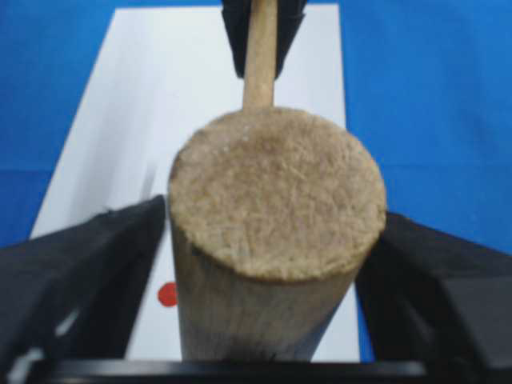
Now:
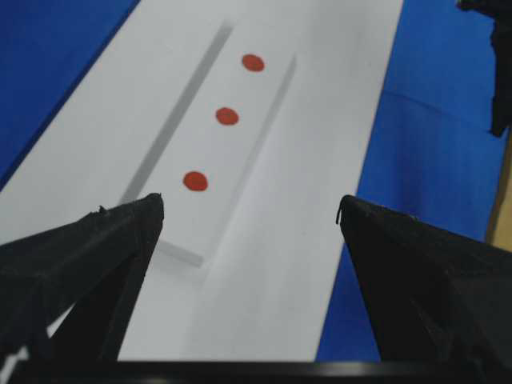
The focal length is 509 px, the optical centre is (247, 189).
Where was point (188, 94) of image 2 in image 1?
hidden
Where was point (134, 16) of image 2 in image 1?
[49, 197]
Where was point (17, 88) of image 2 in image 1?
out of view
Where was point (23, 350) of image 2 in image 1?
on the gripper
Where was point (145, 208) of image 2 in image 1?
on the gripper
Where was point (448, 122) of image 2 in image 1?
[442, 175]
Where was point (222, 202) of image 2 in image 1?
out of view
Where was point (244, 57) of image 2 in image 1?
hidden
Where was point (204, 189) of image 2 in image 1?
out of view
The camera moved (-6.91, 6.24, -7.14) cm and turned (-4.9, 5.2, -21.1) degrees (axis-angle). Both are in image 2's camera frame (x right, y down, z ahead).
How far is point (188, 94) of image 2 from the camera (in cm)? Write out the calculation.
Same point in image 1: hidden, so can't triangulate
Depth ≈ 39.7 cm
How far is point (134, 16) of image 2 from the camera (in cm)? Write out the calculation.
Same point in image 1: (49, 197)
Lens distortion: small
With the camera's turn undone = (49, 197) rotated by (4.9, -5.2, 21.1) degrees = (12, 70)
Shift in x = 12 - 134 = -122 px
Pixels from centre = 12 - 247 = -235 px
Depth = (focal length · move right - pixels from centre · move ahead) / shift = (509 · (-6.91) - (-235) · (-7.14)) / (-122) = (-3517.19 - 1677.9) / (-122) = -5195.09 / (-122) = 42.6 cm
